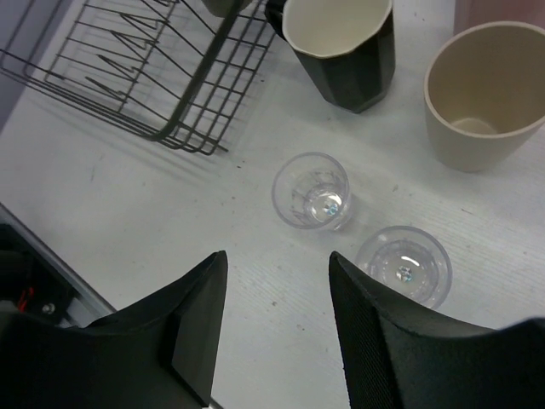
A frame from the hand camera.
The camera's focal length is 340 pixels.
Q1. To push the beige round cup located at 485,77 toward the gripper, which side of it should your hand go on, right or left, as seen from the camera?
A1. right

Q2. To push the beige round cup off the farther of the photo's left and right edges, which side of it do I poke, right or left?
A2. right

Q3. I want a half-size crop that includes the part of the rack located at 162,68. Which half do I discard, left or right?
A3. right

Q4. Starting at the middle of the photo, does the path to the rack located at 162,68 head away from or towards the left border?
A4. towards

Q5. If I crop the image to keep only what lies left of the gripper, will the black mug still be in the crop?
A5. no

